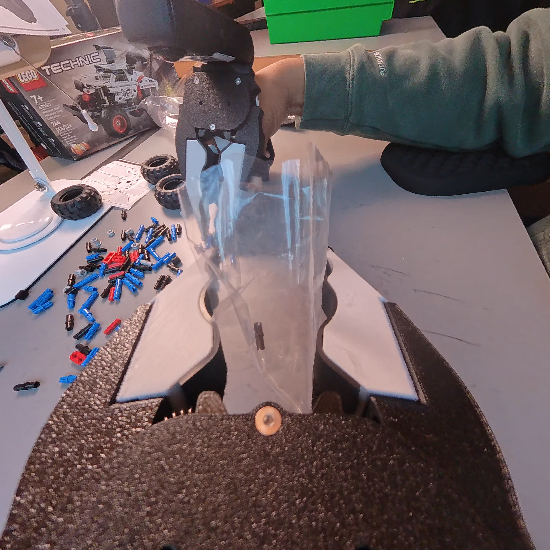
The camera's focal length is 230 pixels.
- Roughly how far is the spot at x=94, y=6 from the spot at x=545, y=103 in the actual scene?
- 31.2 in
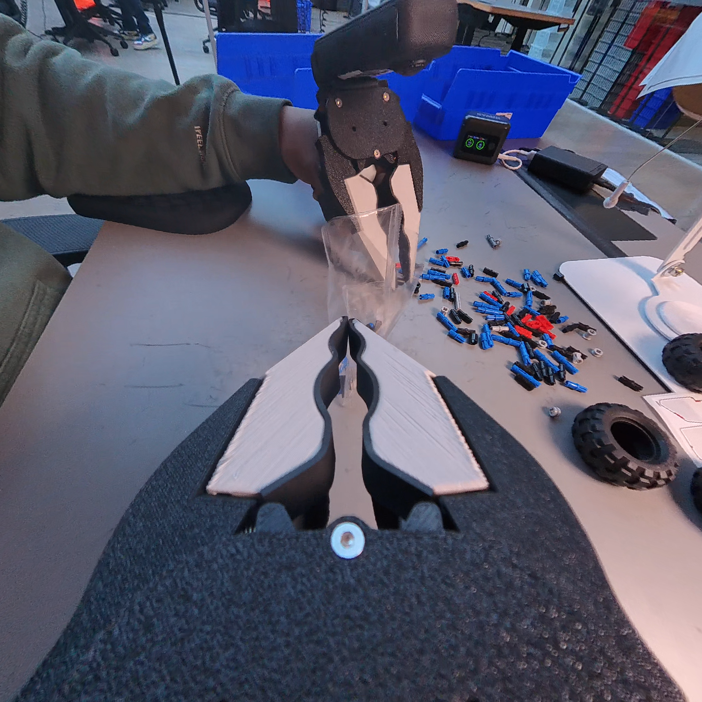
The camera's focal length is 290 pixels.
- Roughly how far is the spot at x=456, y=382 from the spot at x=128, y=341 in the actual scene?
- 10.1 in
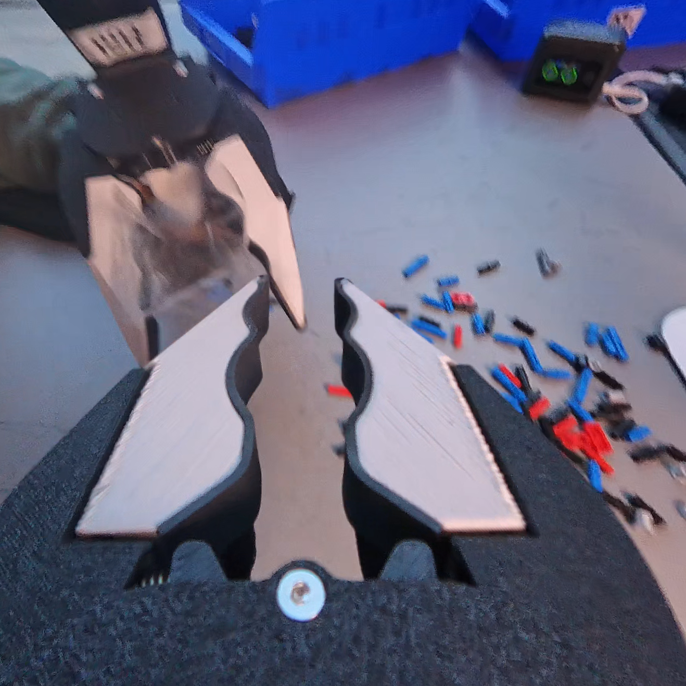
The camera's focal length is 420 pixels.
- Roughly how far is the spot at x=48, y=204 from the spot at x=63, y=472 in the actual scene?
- 13.4 in
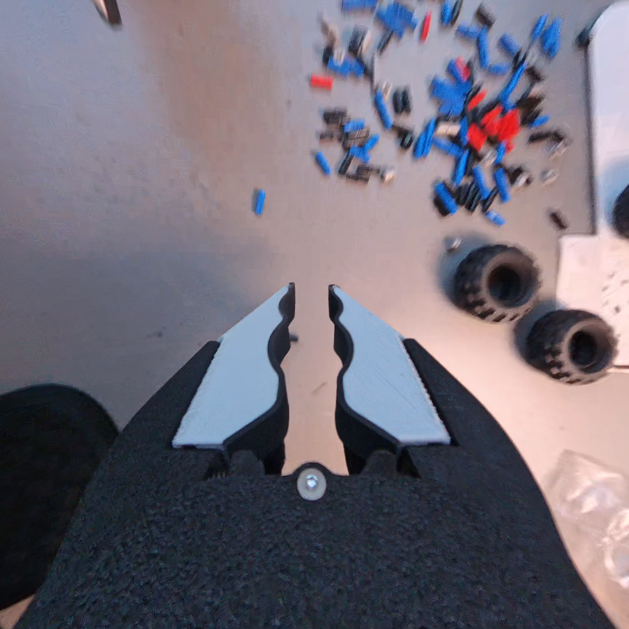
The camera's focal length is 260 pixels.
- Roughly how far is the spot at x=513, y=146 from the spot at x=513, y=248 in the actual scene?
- 3.3 in
